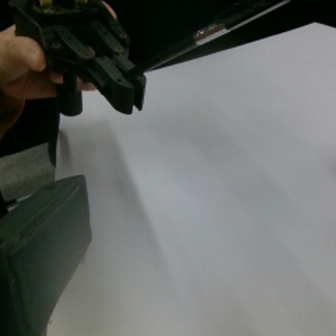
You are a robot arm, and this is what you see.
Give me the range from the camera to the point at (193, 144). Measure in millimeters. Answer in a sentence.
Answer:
From the lens, the point at (193, 144) is about 346 mm away.
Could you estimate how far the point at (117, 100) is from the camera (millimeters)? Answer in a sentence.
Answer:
The distance from the camera to the point at (117, 100) is 210 mm.
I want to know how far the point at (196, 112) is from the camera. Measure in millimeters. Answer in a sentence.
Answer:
Measured from the camera, the point at (196, 112) is 400 mm away.
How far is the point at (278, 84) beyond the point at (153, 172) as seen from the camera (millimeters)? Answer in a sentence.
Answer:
From the camera, the point at (278, 84) is more distant than the point at (153, 172) by 83 mm.
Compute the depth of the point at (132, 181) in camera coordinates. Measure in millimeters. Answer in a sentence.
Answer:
From the lens, the point at (132, 181) is about 323 mm away.
